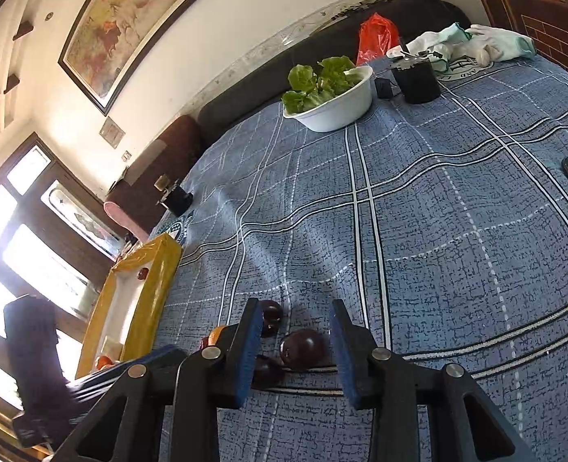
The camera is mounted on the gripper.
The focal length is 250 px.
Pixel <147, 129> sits 6 ft from the camera.
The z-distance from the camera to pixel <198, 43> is 4 ft.
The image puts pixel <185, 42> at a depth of 4 ft.
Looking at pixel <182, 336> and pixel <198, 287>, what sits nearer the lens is pixel <182, 336>.
